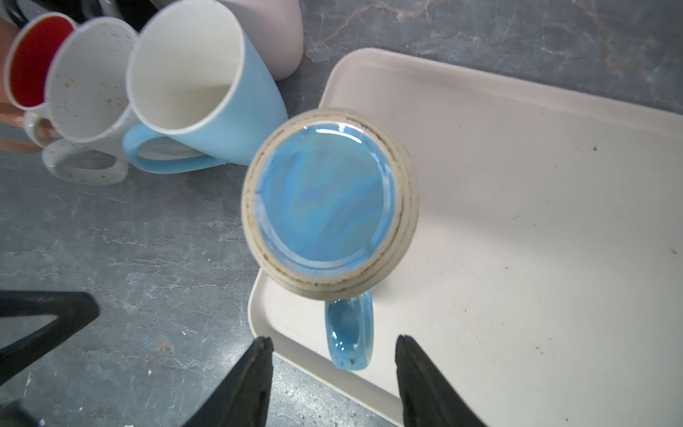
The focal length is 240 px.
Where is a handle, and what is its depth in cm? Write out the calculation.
Position in the image: (349, 317)
Edges: (326, 333), (373, 329)
Size in pixels = sqrt((373 - 326)**2 + (333 - 329)**2) = 47 px
Actual size ~ 2.4 cm
Depth = focal length * actual size / size in pixels = 240 * 2.4 / 47 = 12.3 cm
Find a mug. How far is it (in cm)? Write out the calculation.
Position in the image: (331, 203)
Edges: (241, 204), (400, 259)
Size in pixels = sqrt((400 - 241)**2 + (259 - 204)**2) = 168 px
Actual size ~ 7.5 cm
Depth = focal length * actual size / size in pixels = 240 * 7.5 / 168 = 10.7 cm
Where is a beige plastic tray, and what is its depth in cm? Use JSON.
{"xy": [532, 289], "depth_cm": 18.2}
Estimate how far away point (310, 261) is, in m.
0.10
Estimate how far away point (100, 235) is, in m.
0.27
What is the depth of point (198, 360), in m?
0.23
